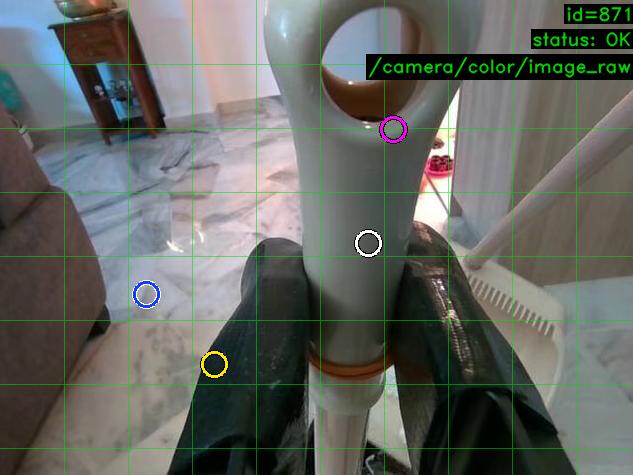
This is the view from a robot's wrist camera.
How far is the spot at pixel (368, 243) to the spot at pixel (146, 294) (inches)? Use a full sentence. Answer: The spot at pixel (368, 243) and the spot at pixel (146, 294) are 51.8 inches apart.
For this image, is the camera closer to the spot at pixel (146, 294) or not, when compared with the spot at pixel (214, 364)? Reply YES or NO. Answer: NO
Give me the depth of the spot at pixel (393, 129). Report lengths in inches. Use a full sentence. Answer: The photo places the spot at pixel (393, 129) at a depth of 2.4 inches.
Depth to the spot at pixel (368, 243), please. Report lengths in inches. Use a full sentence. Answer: From where the picture was taken, the spot at pixel (368, 243) is about 2.8 inches away.
